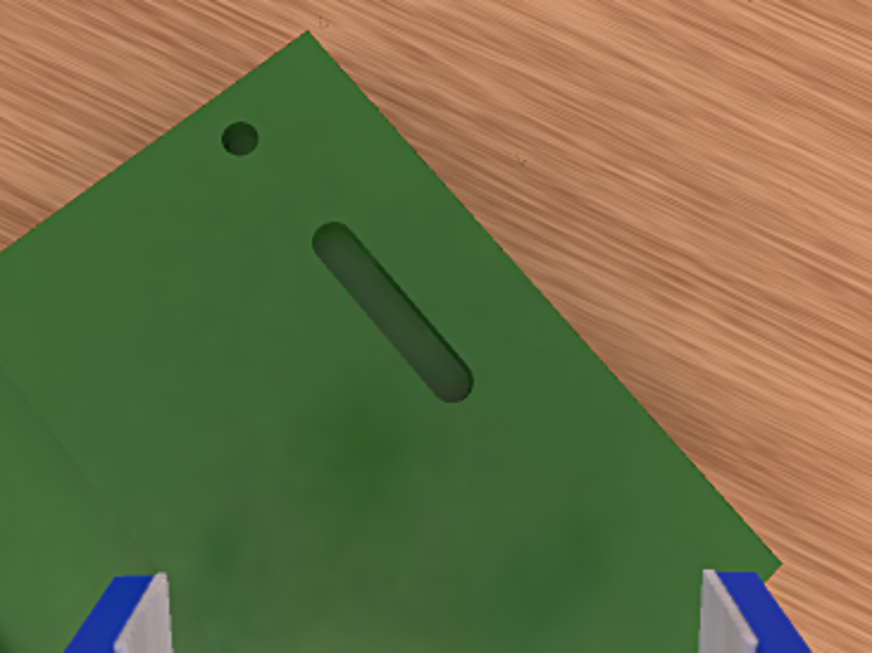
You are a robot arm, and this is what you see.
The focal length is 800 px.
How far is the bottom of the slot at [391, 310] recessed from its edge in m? 0.006 m
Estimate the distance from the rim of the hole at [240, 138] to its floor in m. 0.006 m
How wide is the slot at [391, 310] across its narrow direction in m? 0.008 m
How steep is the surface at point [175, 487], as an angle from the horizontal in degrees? 0 deg
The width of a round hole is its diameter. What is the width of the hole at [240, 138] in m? 0.007 m
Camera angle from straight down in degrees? 9 deg
